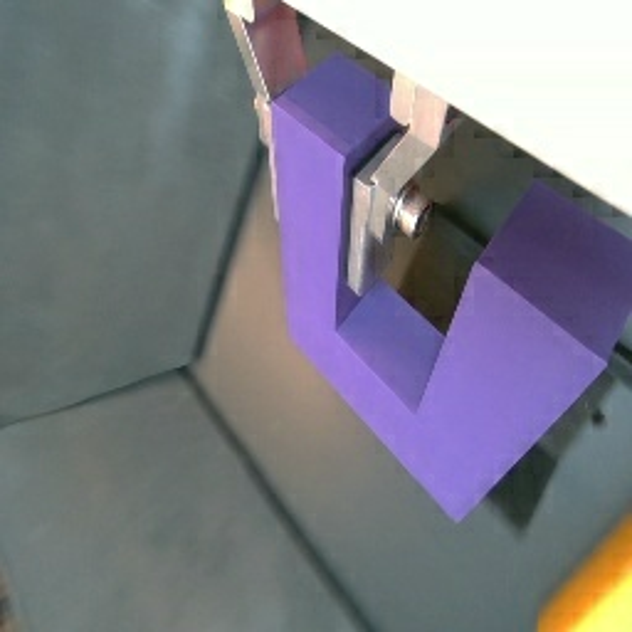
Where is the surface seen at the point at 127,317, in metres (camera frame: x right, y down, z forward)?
(-0.170, 0.001, 0.359)

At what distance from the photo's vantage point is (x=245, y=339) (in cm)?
35.1

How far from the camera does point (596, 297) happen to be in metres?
0.091

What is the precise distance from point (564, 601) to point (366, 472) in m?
0.130

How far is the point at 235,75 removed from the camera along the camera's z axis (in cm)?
29.2

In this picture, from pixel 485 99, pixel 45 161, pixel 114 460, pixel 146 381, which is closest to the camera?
pixel 485 99

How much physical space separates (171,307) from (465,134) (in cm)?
26.8

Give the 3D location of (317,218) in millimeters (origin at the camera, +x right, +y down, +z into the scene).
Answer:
(3, -26, 137)

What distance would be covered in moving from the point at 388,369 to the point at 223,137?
0.221 meters

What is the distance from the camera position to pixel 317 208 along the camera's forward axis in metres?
0.134

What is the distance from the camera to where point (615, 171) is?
6.0cm

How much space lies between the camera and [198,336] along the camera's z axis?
1.228ft

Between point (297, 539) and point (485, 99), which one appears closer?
point (485, 99)

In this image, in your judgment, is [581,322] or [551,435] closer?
[581,322]

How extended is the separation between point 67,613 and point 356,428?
0.266m

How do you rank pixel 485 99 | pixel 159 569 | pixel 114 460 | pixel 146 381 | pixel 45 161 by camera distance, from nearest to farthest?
1. pixel 485 99
2. pixel 45 161
3. pixel 159 569
4. pixel 114 460
5. pixel 146 381

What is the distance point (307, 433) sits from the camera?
321mm

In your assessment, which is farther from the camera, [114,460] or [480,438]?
[114,460]

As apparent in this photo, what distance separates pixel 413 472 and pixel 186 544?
0.792 ft

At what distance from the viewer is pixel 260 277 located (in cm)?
33.4

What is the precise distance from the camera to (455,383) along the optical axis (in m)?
0.123

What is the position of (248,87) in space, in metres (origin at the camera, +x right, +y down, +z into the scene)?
(-0.047, -0.132, 0.296)

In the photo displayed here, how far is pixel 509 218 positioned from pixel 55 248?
355mm
